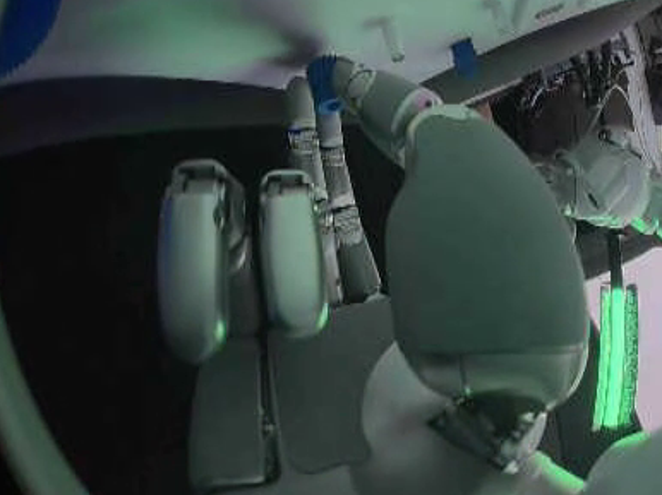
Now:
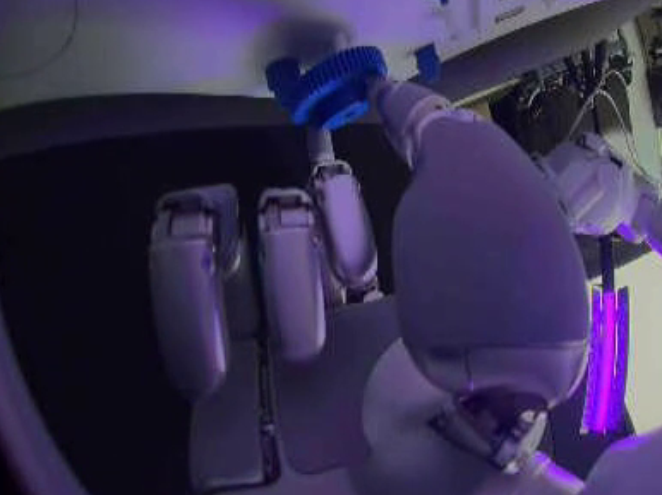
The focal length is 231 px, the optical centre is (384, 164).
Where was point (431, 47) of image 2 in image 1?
[468, 41]
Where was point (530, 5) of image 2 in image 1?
[569, 3]
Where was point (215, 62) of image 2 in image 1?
[245, 44]
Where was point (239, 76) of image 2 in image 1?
[270, 64]
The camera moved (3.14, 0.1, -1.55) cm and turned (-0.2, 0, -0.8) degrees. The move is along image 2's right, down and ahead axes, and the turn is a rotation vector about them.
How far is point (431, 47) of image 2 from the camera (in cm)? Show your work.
Same point in image 1: (468, 41)
Lens distortion: too large to triangulate
Depth ≈ 19.1 cm
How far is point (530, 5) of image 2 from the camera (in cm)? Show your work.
Same point in image 1: (569, 3)
Lens distortion: too large to triangulate
Depth ≈ 15.3 cm
